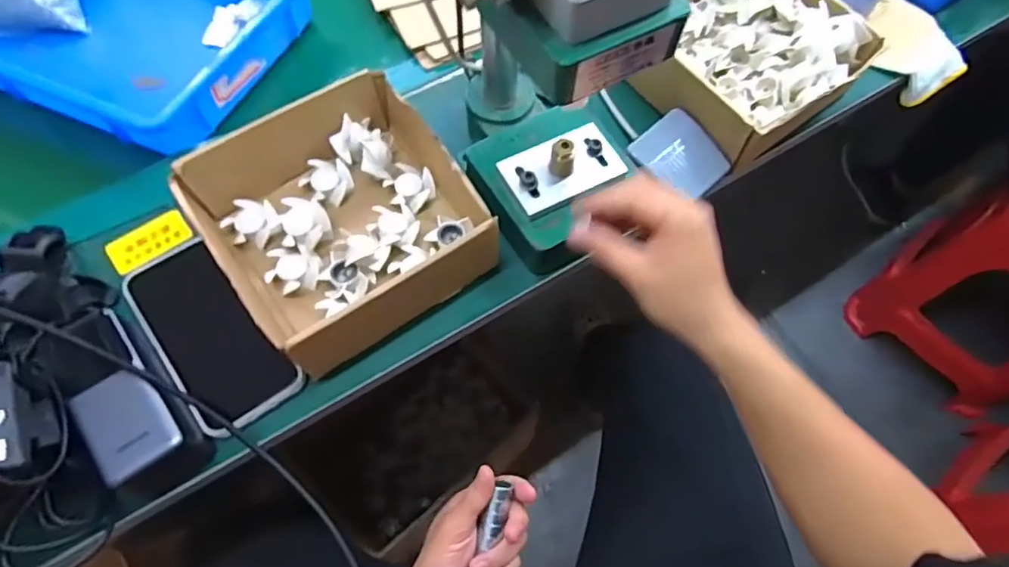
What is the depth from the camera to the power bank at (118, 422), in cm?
39.2
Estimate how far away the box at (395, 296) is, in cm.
48.5
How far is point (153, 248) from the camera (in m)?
0.493
